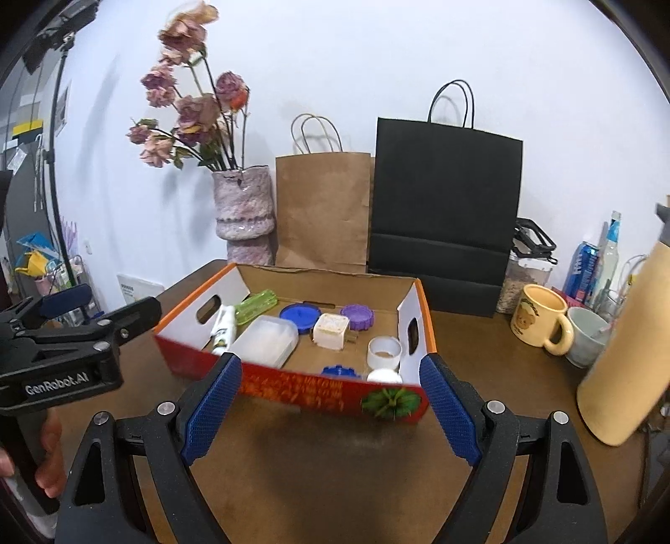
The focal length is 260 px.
Input: Tell me if the cream plug adapter would slide into a 0.1 metres opening without touching the sides. Return JSON.
Output: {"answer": true}
Input: Find the distance between the yellow mug and the camera. Measure in m. Return JSON.
Output: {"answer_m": 0.309}
Input: Which one is deeper in the image, the purple lid or the white spray bottle? Return JSON.
Output: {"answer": "purple lid"}
